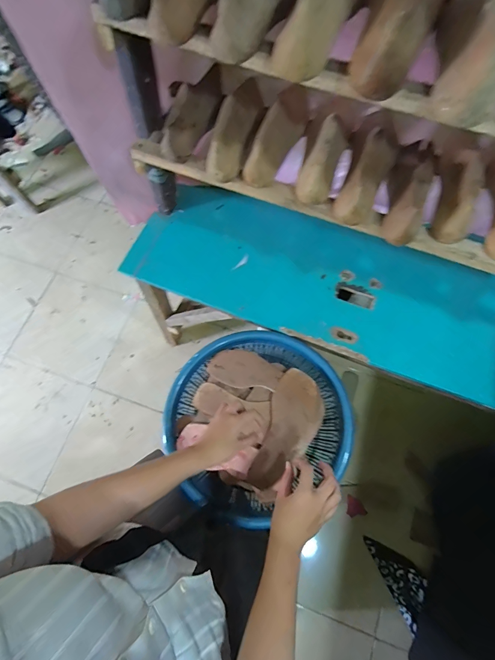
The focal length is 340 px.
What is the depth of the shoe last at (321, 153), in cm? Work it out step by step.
Endpoints: (337, 115), (305, 204)
Physical size ≈ 15.4 cm
Size in the image = √((337 - 305)² + (204 - 115)²) = 95 px
Depth = focal length × physical size / size in the image = 340 × 15.4 / 95 = 55.1 cm
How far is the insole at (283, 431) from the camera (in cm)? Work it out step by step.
Endpoints: (300, 370), (261, 491)
Physical size ≈ 25.5 cm
Size in the image = √((300 - 261)² + (491 - 370)²) = 127 px
Depth = focal length × physical size / size in the image = 340 × 25.5 / 127 = 68.3 cm
